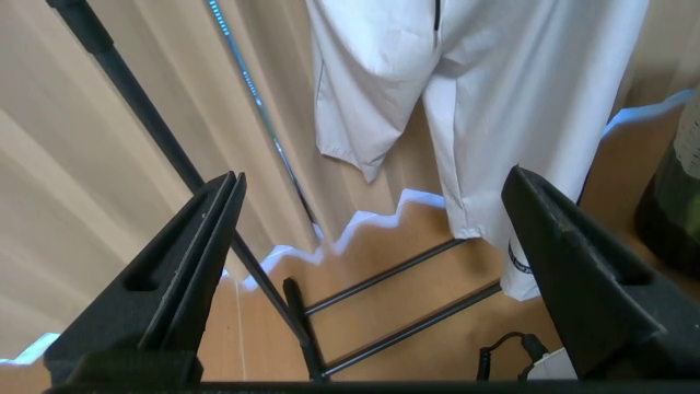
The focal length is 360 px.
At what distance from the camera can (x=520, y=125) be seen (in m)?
0.451

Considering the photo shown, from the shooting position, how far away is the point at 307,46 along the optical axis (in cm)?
70.3

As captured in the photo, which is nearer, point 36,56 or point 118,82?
point 118,82

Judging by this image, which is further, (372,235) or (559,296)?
(372,235)

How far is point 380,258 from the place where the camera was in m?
0.984

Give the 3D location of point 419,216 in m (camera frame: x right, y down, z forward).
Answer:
(0.210, 0.059, 1.048)

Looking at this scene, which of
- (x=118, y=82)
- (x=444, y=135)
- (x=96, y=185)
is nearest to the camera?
(x=118, y=82)

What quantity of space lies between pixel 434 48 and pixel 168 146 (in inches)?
13.42

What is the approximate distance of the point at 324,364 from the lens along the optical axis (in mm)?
820

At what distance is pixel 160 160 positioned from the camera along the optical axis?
2.384ft

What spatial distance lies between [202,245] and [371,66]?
440 millimetres

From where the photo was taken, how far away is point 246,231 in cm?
96.1

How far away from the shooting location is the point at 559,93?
374 millimetres

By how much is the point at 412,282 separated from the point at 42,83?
851mm

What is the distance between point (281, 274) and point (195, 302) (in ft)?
3.070

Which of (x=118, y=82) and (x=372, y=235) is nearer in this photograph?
(x=118, y=82)

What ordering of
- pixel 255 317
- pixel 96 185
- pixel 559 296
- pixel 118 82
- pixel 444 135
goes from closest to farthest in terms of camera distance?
1. pixel 559 296
2. pixel 118 82
3. pixel 444 135
4. pixel 96 185
5. pixel 255 317

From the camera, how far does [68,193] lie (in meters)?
0.726

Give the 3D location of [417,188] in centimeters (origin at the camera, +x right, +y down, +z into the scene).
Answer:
(20.2, -2.0, 104.1)

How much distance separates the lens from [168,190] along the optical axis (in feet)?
2.654

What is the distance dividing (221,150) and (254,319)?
0.452 meters

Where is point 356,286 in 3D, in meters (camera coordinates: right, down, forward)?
(0.023, 0.232, 0.928)

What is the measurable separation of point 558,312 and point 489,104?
1.265 feet
